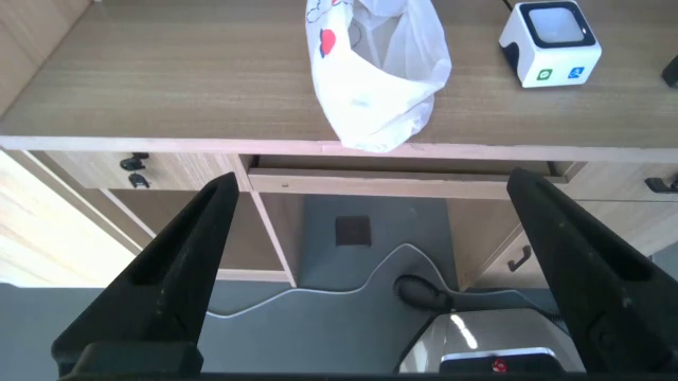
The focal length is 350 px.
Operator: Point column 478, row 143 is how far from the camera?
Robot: ~43.5 centimeters
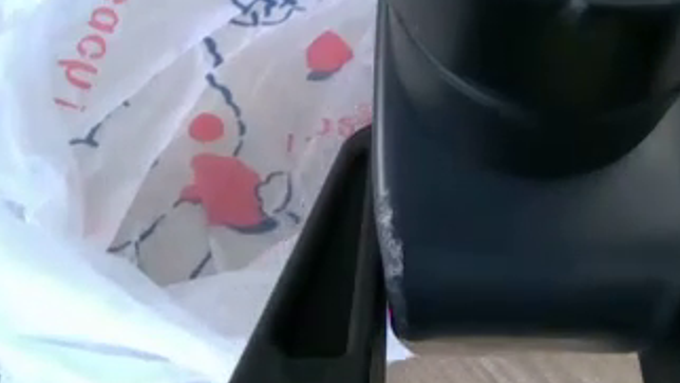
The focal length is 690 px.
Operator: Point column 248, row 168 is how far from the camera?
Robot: ~34.6 centimeters
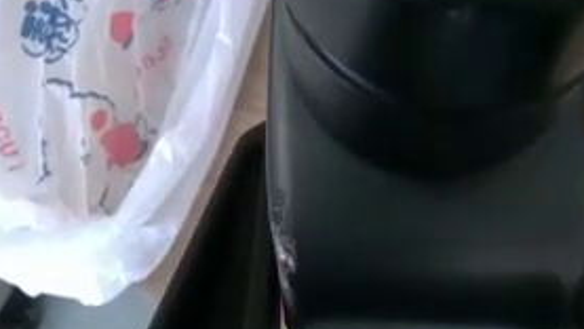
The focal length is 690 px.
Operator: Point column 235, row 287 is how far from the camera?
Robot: ~9.5 centimeters
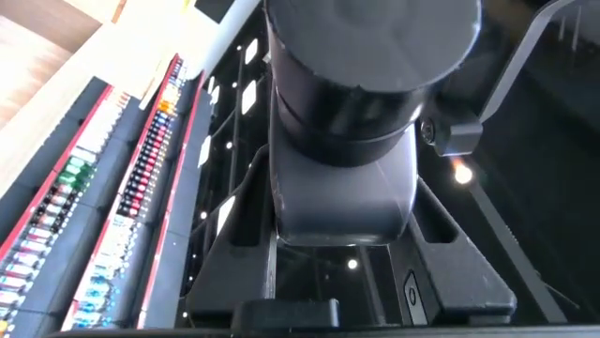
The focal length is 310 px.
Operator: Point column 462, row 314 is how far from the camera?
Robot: ~6.7 centimeters
